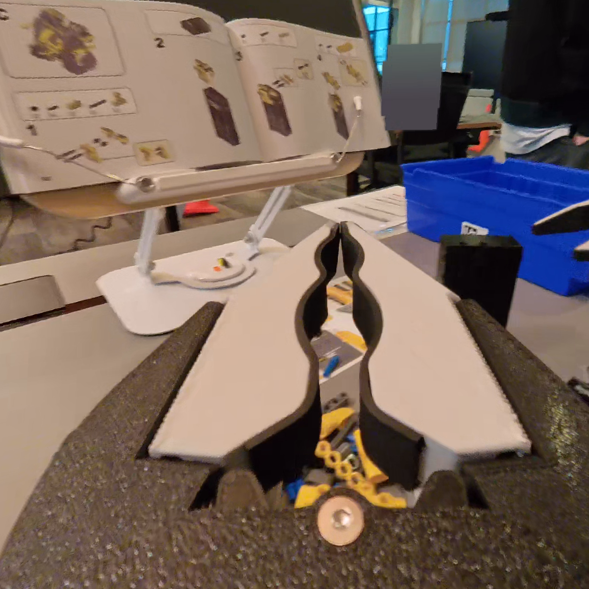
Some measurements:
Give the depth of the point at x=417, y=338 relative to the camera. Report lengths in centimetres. 8.4 cm from the camera.
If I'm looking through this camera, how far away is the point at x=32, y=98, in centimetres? Somewhere near 27.7 cm.
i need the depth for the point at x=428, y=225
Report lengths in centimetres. It's 56.1 cm away.
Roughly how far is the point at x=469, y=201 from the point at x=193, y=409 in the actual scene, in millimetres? Looks like 489 mm.
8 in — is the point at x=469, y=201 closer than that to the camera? No
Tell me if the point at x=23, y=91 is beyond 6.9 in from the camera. Yes
